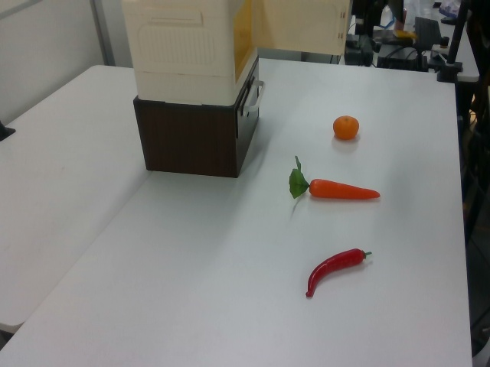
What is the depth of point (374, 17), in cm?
112.0
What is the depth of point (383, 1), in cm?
107.5
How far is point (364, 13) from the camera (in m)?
1.014
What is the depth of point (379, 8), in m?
1.102
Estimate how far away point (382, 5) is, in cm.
109.2
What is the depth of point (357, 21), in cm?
104.4
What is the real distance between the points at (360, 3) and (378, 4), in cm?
12.1
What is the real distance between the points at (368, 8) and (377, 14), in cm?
9.5
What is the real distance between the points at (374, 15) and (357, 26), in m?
0.100
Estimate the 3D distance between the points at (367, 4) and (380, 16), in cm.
9.5
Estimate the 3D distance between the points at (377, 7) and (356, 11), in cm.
11.7
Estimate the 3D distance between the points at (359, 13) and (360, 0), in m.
0.027
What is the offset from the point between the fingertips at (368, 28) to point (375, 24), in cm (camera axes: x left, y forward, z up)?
-2.4, 2.9, 2.1
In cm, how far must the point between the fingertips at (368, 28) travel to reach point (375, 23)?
4.3
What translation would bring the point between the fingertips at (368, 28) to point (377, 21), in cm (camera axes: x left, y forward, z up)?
-2.7, 2.4, 2.5
